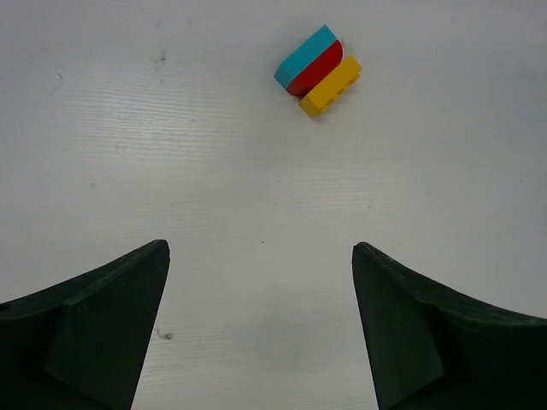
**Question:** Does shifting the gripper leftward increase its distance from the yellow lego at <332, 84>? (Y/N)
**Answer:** Y

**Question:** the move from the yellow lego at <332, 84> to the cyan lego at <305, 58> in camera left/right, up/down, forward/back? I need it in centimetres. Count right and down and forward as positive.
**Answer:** (-2.6, -2.3, -0.6)

